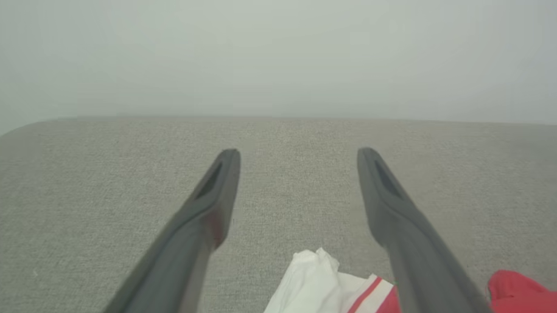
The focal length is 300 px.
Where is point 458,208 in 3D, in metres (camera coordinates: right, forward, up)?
(0.181, 0.285, -0.053)

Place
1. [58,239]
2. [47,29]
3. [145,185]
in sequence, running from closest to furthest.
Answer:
[58,239] → [145,185] → [47,29]

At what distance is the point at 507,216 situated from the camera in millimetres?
275

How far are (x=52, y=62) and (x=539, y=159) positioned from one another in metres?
0.802

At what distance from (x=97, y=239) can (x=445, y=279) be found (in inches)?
10.99

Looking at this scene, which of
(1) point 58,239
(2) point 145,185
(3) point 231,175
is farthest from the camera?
(2) point 145,185

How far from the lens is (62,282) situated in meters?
0.233

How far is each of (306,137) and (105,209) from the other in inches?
9.28

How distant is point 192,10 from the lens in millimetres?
503

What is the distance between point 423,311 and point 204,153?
32.8 cm

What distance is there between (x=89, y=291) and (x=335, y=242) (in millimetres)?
187

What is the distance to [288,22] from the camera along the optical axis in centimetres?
51.4

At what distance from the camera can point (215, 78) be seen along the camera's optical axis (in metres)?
0.574

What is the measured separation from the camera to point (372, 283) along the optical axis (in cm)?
22.2

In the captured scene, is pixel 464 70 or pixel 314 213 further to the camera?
pixel 464 70

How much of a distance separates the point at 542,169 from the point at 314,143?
0.291 metres

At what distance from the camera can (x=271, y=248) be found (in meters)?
0.253

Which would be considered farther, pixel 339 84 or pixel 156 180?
pixel 339 84

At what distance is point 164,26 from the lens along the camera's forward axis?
20.44 inches

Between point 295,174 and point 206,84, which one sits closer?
point 295,174

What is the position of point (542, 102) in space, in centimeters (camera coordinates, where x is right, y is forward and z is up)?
(60.0, 60.3, 12.1)

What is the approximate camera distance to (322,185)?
1.024 ft

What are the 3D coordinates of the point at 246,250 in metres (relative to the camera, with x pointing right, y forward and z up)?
(-0.026, 0.252, -0.076)
